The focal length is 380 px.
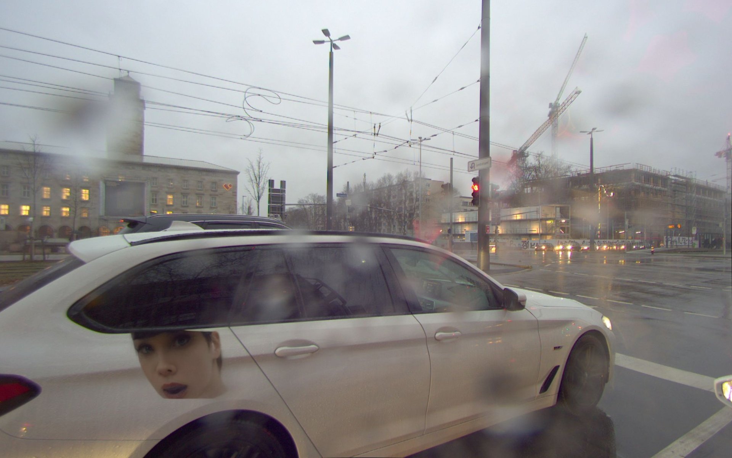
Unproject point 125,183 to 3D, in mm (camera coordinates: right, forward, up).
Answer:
(-30329, 46733, 5824)

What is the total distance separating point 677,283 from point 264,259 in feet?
44.1

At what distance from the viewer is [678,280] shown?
1165 centimetres

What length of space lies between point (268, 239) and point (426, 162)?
13680 mm

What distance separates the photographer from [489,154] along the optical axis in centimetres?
1424

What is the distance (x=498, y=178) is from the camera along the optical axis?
14.5m

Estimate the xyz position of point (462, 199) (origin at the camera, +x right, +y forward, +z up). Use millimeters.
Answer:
(3781, 15119, 1242)

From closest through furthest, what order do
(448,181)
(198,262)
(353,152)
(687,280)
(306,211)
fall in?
(198,262) → (306,211) → (687,280) → (448,181) → (353,152)

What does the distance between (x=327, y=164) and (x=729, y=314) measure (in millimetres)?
21630

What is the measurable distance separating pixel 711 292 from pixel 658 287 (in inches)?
42.4

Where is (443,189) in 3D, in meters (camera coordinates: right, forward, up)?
(3.07, 15.41, 1.66)

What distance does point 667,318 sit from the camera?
6.76 meters

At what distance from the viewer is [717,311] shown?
23.1 feet

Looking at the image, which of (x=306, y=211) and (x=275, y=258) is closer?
(x=275, y=258)

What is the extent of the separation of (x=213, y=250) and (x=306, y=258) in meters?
0.50

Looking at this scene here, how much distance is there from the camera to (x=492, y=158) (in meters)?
14.3

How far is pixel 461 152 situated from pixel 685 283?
8.19 m

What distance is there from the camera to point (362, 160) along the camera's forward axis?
76.5 ft

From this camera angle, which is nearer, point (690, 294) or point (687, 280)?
point (690, 294)

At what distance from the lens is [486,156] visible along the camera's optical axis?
1439 cm

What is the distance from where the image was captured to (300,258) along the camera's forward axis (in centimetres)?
218

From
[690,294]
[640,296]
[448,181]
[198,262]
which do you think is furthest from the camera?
[448,181]
